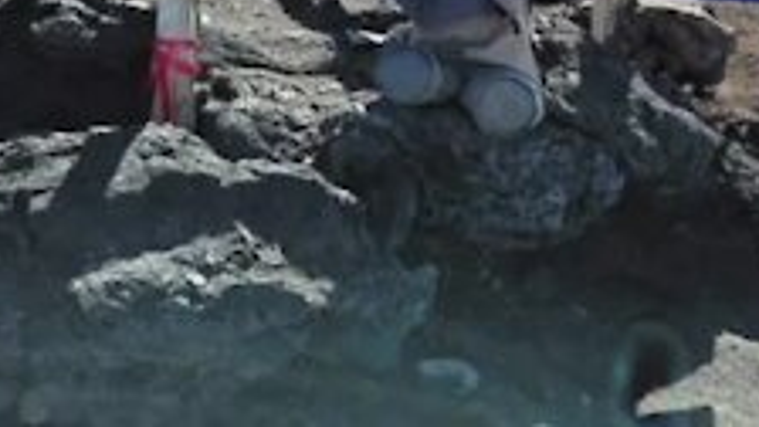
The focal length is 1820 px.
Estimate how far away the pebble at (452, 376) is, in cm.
580.9
